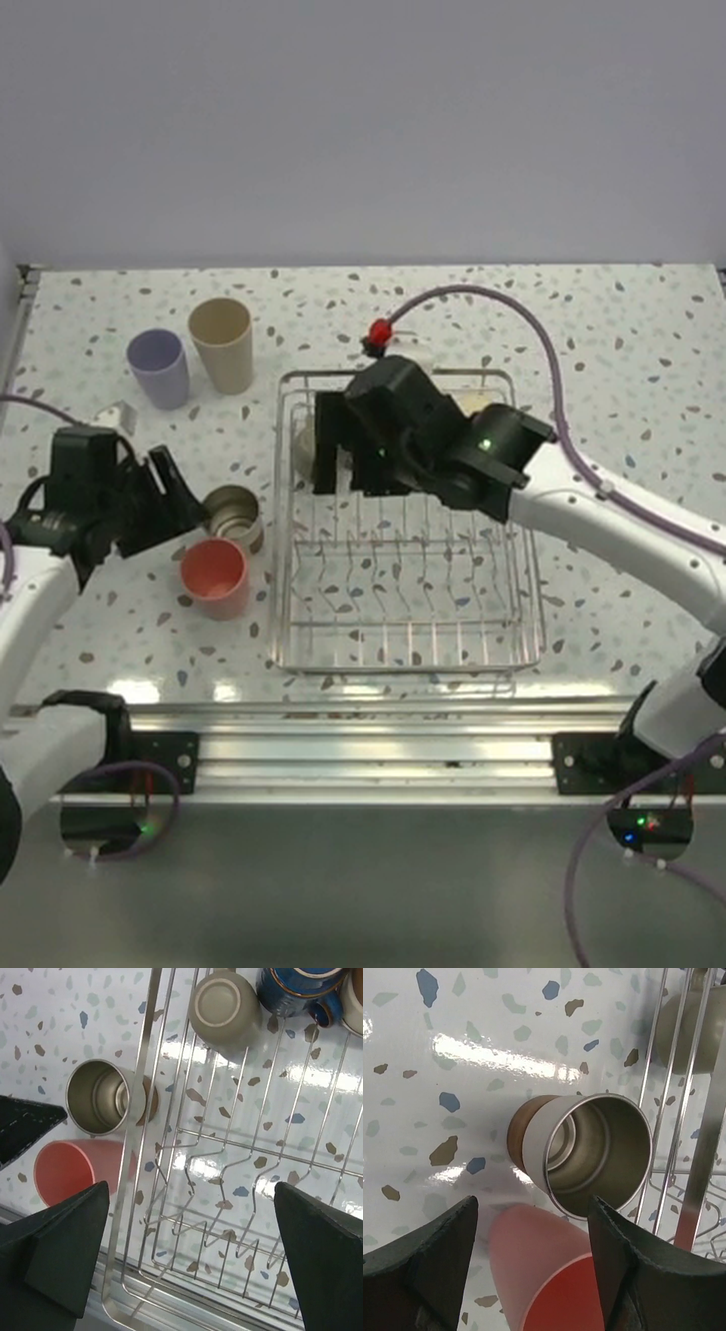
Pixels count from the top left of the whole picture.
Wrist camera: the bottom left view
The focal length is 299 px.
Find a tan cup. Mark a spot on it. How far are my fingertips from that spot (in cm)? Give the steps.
Where the fingertips would meet: at (190, 1189), depth ≈ 14.9 cm
Tan cup: at (225, 1009), depth ≈ 24.9 cm
Ahead = object depth − fingertip depth = 24.9 − 14.9 = 10.0 cm
Right of the fingertips ≈ 2.8 cm
Down from the fingertips ≈ -13.9 cm
Total distance = √(ahead² + right² + down²) = √(10.0² + 2.8² + (-13.9)²) = 17.4 cm
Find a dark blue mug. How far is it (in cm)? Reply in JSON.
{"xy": [293, 987], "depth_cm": 21.9}
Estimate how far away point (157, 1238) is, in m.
0.394
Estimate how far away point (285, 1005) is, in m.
0.250
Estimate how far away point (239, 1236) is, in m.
0.358
